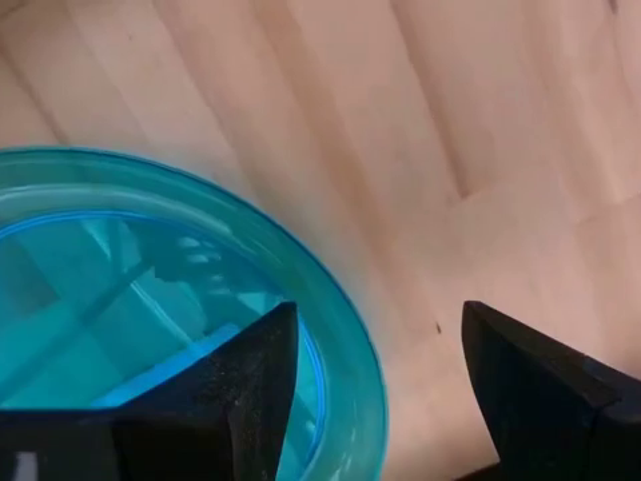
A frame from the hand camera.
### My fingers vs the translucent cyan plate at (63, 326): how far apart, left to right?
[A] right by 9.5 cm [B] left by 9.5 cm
B

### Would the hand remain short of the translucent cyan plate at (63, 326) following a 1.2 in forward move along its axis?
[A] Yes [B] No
B

